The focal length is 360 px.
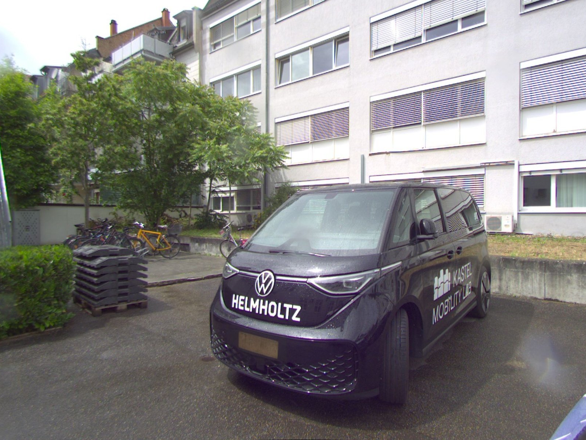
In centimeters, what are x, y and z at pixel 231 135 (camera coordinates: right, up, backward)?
(-238, 316, -1425)

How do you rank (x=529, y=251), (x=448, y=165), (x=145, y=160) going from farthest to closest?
(x=145, y=160) > (x=448, y=165) > (x=529, y=251)

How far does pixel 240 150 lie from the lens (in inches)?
583

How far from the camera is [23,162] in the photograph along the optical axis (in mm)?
15132

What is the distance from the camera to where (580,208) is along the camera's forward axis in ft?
33.5

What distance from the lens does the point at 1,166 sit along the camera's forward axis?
14307 mm

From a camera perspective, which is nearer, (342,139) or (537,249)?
(537,249)

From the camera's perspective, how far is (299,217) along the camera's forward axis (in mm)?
4402

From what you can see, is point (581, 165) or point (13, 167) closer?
point (581, 165)

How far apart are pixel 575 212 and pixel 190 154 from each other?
1301cm

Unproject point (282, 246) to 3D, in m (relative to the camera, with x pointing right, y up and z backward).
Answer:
(-0.10, -0.24, -3.53)

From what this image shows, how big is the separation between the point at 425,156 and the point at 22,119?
16579 mm

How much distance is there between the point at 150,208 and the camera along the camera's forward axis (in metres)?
15.1

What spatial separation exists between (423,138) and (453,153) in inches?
51.3

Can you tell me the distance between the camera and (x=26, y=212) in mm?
15092

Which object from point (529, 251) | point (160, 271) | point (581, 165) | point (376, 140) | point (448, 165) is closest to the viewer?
point (529, 251)

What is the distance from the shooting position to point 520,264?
6.42m

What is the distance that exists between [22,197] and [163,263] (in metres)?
9.22

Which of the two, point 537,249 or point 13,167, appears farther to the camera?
point 13,167

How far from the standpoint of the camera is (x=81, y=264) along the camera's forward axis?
6214 mm

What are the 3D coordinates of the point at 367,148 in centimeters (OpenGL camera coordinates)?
(301, 276, -1451)

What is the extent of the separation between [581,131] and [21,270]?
13.1 metres

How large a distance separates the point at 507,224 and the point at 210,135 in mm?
10787
